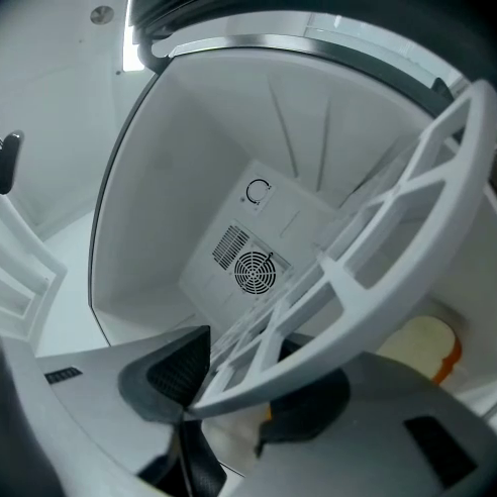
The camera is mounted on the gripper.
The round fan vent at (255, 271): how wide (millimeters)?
That'd be about 78 mm.
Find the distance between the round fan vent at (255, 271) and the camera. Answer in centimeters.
I'd say 27.1 cm.
